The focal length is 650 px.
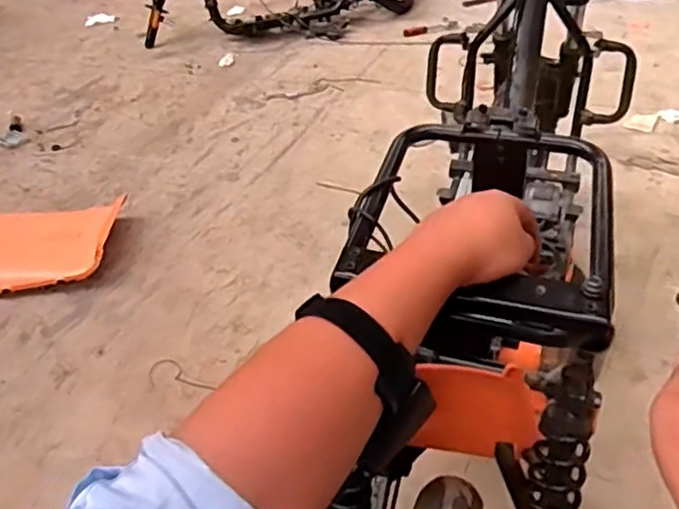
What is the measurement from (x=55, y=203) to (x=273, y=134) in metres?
0.709

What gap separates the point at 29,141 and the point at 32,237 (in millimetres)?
513

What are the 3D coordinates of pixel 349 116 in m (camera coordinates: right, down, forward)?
(0.031, -0.489, 2.216)

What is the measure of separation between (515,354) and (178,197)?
1.162 meters

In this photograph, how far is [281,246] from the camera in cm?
164.5

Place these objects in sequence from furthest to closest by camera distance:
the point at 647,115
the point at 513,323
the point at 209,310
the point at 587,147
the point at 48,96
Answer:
1. the point at 48,96
2. the point at 647,115
3. the point at 209,310
4. the point at 587,147
5. the point at 513,323

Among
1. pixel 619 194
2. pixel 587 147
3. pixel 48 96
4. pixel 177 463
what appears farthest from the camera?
pixel 48 96

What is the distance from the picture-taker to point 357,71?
2587 millimetres

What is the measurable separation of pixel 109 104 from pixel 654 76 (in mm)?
2044

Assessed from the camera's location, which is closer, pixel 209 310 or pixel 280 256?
pixel 209 310

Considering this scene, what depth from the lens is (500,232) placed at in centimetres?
48.3

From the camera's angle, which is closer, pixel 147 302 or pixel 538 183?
pixel 538 183

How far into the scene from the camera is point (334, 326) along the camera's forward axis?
390 millimetres

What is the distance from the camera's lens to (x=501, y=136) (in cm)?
69.5

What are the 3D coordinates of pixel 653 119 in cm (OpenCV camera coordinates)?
(103.1, -44.9, 210.0)

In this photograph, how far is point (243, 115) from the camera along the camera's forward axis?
7.428 ft

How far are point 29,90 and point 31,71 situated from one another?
0.595 ft

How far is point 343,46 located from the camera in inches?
111.19

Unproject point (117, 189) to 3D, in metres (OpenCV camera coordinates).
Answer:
(-0.651, -0.196, 1.876)

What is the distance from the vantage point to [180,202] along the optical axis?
5.895ft

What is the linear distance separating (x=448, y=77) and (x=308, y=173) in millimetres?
561

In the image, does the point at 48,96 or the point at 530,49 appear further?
the point at 48,96

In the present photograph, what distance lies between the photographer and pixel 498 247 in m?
0.483
